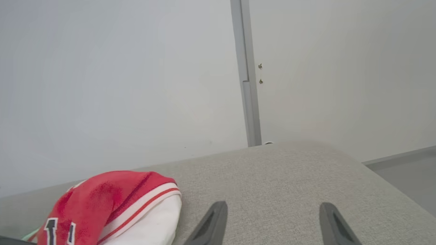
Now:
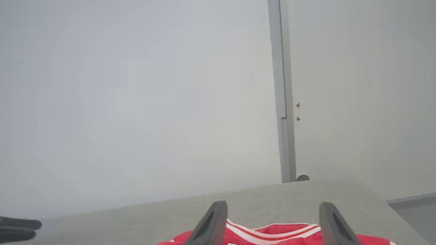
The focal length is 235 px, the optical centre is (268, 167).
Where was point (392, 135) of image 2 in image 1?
[352, 99]
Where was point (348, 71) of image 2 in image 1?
[309, 30]
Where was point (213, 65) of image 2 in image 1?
[164, 15]
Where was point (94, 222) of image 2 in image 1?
[34, 198]
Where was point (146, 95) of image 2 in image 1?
[85, 51]
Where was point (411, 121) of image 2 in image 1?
[369, 85]
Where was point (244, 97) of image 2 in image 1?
[201, 55]
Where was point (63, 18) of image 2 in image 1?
out of view
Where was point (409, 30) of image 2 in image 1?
out of view
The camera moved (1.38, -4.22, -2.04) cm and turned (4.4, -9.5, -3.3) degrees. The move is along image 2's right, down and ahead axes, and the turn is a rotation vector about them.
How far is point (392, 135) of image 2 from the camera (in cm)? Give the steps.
Same point in image 1: (352, 99)
Lens distortion: small
Corrected for the turn = (352, 99) rotated by (-4.4, 9.5, 3.3) degrees = (401, 120)
Disparity in y = 120 − 135 = -15 px
Pixels from centre = 120 − 167 = -47 px
Depth = (focal length × move down − pixels from centre × move ahead) / disparity = (235 × (-4.22) − (-47) × (-2.04)) / (-15) = (-991.7 − 95.88) / (-15) = -1087.58 / (-15) = 72.5 cm
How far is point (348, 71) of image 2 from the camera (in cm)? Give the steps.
Same point in image 1: (309, 30)
Lens distortion: small
Corrected for the turn = (309, 30) rotated by (-4.4, 9.5, 3.3) degrees = (356, 51)
Disparity in y = 51 − 71 = -20 px
Pixels from centre = 51 − 167 = -116 px
Depth = (focal length × move down − pixels from centre × move ahead) / disparity = (235 × (-4.22) − (-116) × (-2.04)) / (-20) = (-991.7 − 236.64) / (-20) = -1228.34 / (-20) = 61.4 cm
